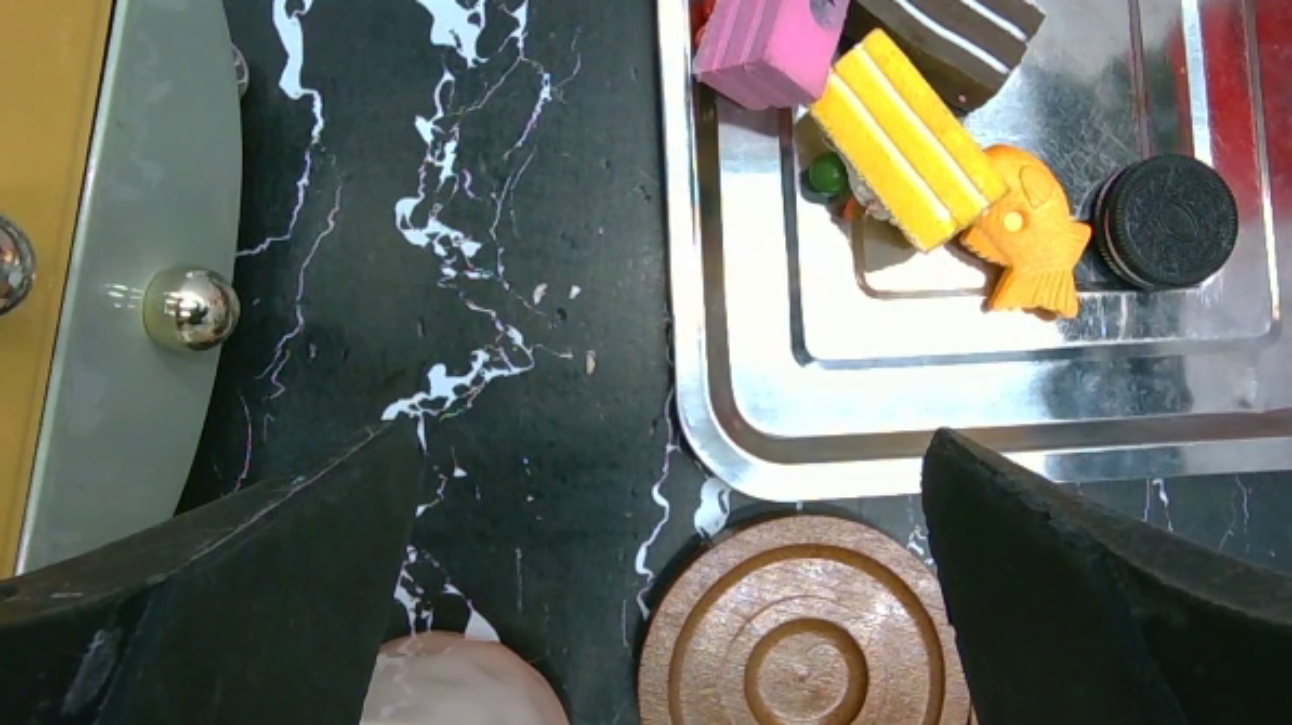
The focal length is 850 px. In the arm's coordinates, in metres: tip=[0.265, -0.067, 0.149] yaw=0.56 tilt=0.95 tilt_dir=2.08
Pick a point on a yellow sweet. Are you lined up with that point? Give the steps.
Yellow sweet: pixel (881, 115)
Going straight down, the gripper lands at: (642, 426)
Error right in the picture: about 0.071 m
Error up in the picture: about 0.095 m
Picture right, in the arm's axes = (cos(yaw), sin(yaw)) = (cos(0.56), sin(0.56)) = (0.847, 0.531)
Picture up, in the arm's axes = (-sin(yaw), cos(yaw)) = (-0.531, 0.847)
Move = error right * picture right + error up * picture up = 0.071 * (0.847, 0.531) + 0.095 * (-0.531, 0.847) = (0.010, 0.118) m
Goal = tip + move = (0.265, -0.067) + (0.010, 0.118) = (0.275, 0.051) m
Length of the move = sqrt(0.010^2 + 0.118^2) = 0.118 m
Lined up (within 0.02 m)? 0.118 >= 0.02, so no
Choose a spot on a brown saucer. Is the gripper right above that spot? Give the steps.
Brown saucer: pixel (806, 702)
Going straight down, the gripper lands at: (642, 426)
Error right in the picture: about 0.054 m
Error up in the picture: about -0.089 m
Picture right, in the arm's axes = (cos(yaw), sin(yaw)) = (cos(0.56), sin(0.56)) = (0.847, 0.531)
Picture up, in the arm's axes = (-sin(yaw), cos(yaw)) = (-0.531, 0.847)
Move = error right * picture right + error up * picture up = 0.054 * (0.847, 0.531) + (-0.089) * (-0.531, 0.847) = (0.093, -0.047) m
Goal = tip + move = (0.265, -0.067) + (0.093, -0.047) = (0.358, -0.114) m
Length of the move = sqrt(0.093^2 + (-0.047)^2) = 0.104 m
Lined up (within 0.02 m)? 0.104 >= 0.02, so no
